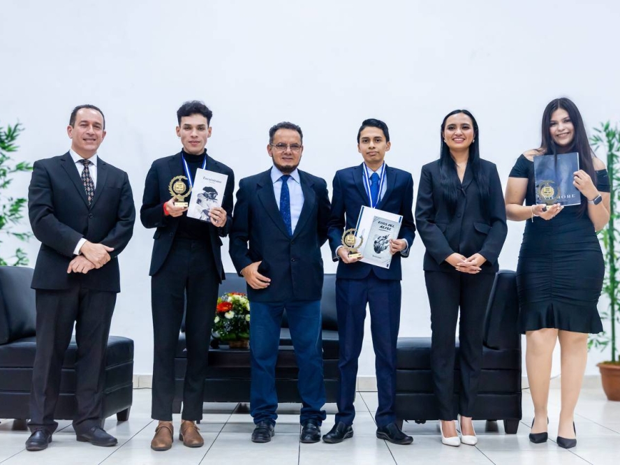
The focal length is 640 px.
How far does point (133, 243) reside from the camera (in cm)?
573

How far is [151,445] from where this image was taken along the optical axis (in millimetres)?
3230

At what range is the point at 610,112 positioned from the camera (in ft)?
19.0

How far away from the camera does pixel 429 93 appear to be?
580cm

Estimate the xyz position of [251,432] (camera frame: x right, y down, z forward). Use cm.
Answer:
(-34, 117, 377)

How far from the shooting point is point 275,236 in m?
3.41

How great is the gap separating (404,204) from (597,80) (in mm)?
3365

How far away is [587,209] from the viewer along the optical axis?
338 cm

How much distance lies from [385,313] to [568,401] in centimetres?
107

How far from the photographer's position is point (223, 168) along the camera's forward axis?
3439mm

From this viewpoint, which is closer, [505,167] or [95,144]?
[95,144]

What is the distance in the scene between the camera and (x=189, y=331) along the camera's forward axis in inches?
132

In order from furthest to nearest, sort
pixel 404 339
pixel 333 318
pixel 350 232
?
pixel 333 318 > pixel 404 339 > pixel 350 232

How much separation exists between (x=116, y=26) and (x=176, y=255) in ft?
11.0

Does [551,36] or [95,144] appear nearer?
[95,144]

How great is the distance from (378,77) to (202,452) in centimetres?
378

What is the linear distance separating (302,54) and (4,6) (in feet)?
8.90

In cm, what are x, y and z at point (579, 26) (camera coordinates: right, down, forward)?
(245, -188, 584)

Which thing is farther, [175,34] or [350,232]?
[175,34]

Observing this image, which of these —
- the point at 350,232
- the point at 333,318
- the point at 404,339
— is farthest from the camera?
the point at 333,318

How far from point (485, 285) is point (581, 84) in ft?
11.1

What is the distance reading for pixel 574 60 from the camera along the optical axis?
5827 millimetres

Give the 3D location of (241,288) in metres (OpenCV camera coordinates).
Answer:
(-0.56, 0.46, 5.32)
